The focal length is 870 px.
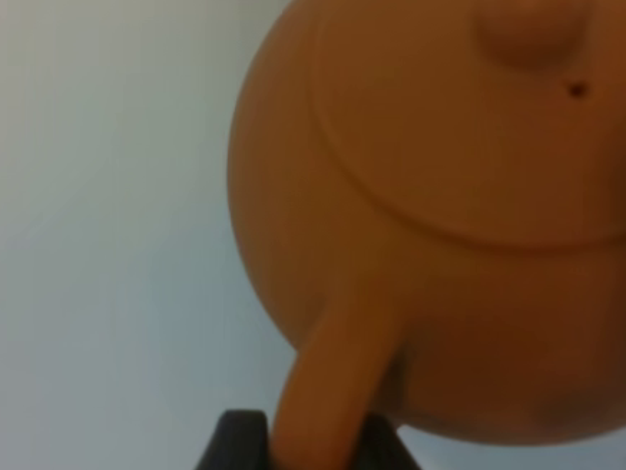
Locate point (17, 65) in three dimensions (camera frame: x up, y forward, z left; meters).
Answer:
(0.067, 0.340, 0.116)

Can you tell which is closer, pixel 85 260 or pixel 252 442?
pixel 252 442

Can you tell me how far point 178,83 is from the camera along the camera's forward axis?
336mm

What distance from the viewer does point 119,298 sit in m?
0.327

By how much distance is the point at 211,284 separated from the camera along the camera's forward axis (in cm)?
32.9

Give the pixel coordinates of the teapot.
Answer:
(499, 169)

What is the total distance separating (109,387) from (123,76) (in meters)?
0.119

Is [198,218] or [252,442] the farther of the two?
[198,218]

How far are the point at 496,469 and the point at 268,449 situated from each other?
17.9cm

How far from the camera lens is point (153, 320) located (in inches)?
12.83

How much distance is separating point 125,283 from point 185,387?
0.149 ft

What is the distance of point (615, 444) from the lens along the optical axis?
23.4cm

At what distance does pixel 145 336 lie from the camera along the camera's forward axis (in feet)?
1.066

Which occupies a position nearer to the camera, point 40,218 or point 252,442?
point 252,442

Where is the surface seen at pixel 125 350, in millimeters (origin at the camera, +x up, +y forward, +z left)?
(-43, 324, 70)

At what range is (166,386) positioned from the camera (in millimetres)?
323

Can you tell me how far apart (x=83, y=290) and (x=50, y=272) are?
1.5 centimetres

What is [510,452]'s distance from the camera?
261 millimetres
